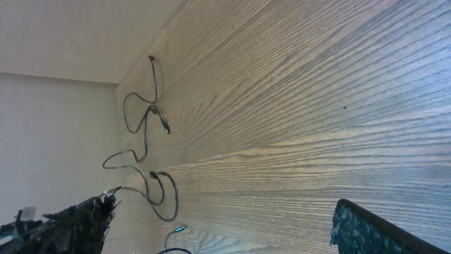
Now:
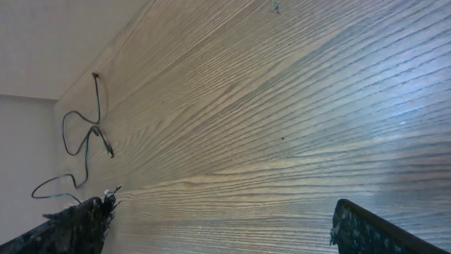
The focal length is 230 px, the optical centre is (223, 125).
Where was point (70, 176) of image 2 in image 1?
[131, 151]
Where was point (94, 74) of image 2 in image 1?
[150, 57]
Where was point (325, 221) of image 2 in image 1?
[392, 192]
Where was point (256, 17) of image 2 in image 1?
out of view
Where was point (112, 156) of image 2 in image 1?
[168, 132]
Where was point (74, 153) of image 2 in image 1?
[134, 131]
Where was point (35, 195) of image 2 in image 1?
[105, 166]
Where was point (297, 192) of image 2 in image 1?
[360, 162]
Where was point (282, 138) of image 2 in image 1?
[345, 107]
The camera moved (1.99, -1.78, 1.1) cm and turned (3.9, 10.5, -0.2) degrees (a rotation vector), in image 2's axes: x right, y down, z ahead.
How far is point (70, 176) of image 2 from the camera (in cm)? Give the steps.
Same point in image 1: (131, 151)
Lens distortion: small
With the camera's turn undone = (131, 151) rotated by (-3.9, -10.5, 0.2) degrees = (76, 170)
Shift in x = 76 - 70 = 6 px, too small to triangulate
Depth ≈ 77.1 cm
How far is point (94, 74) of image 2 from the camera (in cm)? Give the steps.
Same point in image 1: (150, 57)
Lens distortion: small
With the camera's turn undone = (150, 57) rotated by (-3.9, -10.5, 0.2) degrees = (102, 69)
Shift in x = 102 - 94 = 8 px, too small to triangulate
Depth ≈ 63.2 cm
